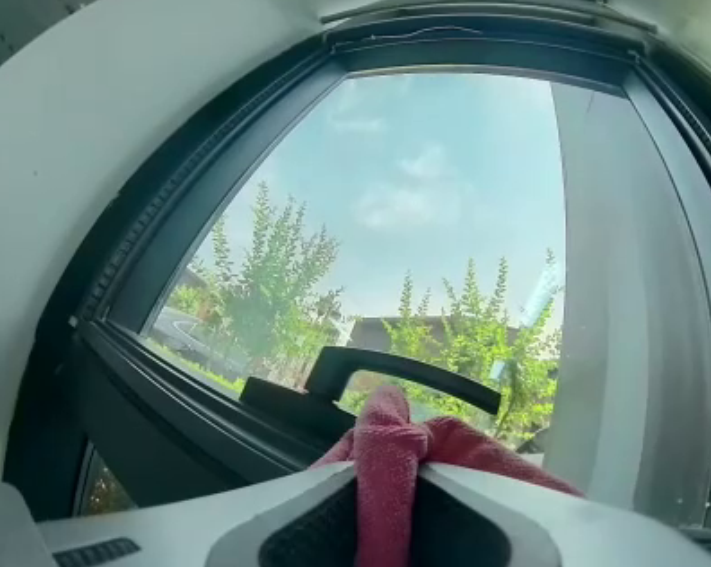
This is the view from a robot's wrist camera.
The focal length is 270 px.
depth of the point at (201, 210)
40.9 cm.
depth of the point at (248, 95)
47.5 cm.
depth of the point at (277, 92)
50.5 cm.
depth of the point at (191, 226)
39.6 cm.
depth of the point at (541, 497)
5.1 cm.
